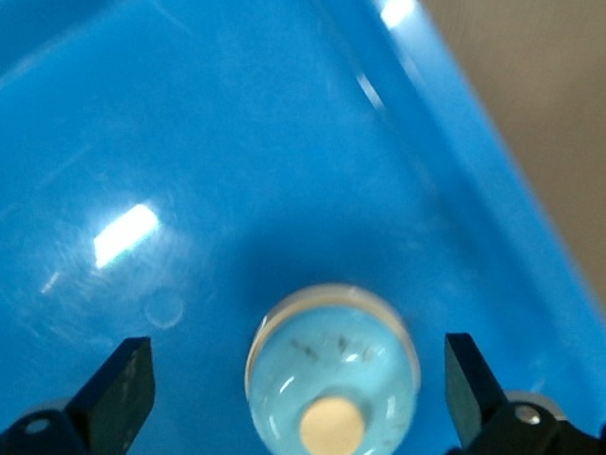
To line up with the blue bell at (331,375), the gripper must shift right.
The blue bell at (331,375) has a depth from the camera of 16 cm.
